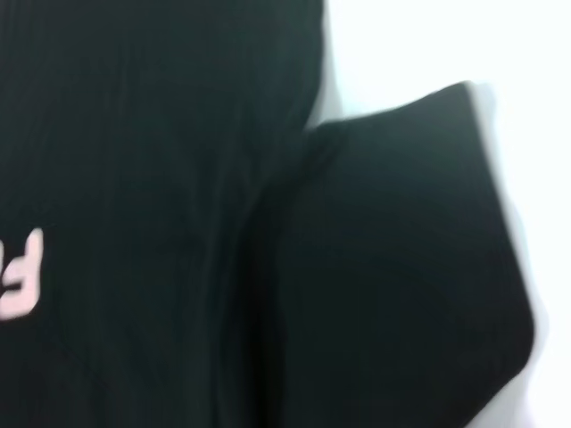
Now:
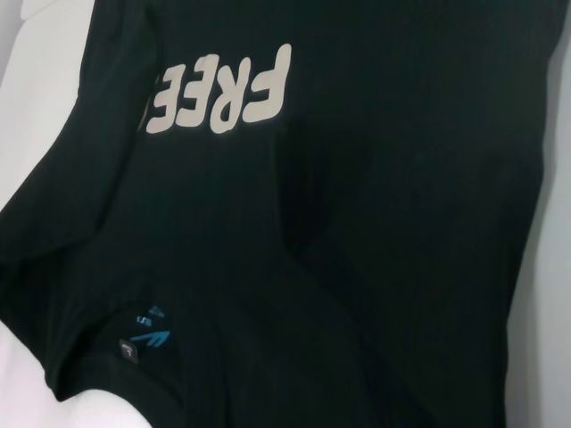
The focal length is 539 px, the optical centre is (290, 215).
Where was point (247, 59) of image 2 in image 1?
[0, 242]
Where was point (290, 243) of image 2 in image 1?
out of view
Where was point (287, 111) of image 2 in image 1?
[42, 304]
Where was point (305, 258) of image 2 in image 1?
out of view
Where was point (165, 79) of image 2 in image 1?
out of view
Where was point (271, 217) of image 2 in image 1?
[40, 420]
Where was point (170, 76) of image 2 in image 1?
out of view
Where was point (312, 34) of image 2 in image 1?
[61, 221]
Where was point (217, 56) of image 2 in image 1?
out of view
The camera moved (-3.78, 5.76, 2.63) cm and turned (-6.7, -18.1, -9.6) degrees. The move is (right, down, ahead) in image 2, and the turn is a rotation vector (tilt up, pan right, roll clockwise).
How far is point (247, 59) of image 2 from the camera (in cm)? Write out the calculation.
Same point in image 1: (0, 242)
Lens distortion: small
With the camera's turn undone = (0, 242) rotated by (6.7, 18.1, 9.6) degrees = (196, 149)
Disparity in y = 149 - 59 = 90 px
Pixels from centre = 149 - 215 = -66 px
Depth = (focal length · move down - pixels from centre · move ahead) / disparity = (539 · 5.76 - (-66) · 2.63) / 90 = (3104.64 - (-173.58)) / 90 = 3278.22 / 90 = 36.4 cm
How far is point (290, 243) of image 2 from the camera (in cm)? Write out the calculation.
Same point in image 1: out of view, so can't triangulate
Estimated depth ≈ 29.4 cm
